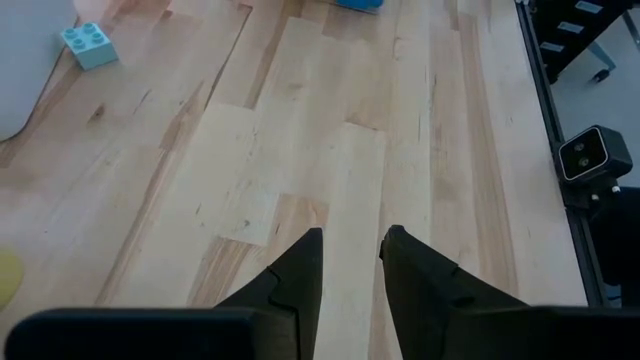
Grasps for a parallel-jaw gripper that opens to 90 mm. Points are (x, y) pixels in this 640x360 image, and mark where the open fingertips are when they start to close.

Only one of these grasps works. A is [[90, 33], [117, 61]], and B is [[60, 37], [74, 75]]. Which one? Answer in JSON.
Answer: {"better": "A", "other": "slips"}

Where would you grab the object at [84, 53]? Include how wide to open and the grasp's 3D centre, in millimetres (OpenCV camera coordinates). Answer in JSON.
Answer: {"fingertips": [[103, 29], [117, 66]], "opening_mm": 55, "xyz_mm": [-207, -132, 312]}

